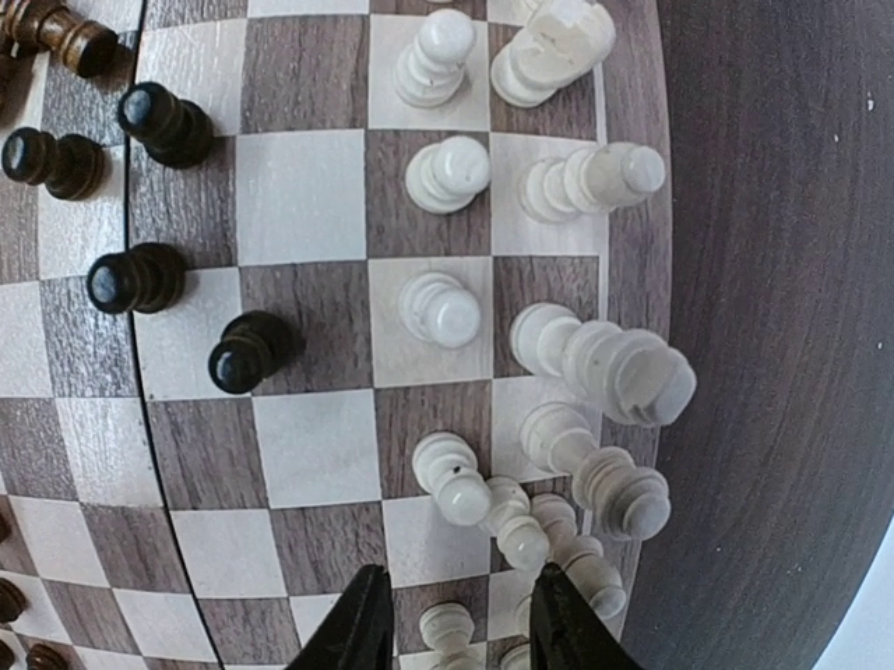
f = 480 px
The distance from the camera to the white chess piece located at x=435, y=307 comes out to 0.086 m.
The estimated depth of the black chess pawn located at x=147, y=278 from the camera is 0.078 m.
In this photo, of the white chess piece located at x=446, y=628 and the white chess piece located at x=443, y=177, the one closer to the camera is the white chess piece located at x=443, y=177.
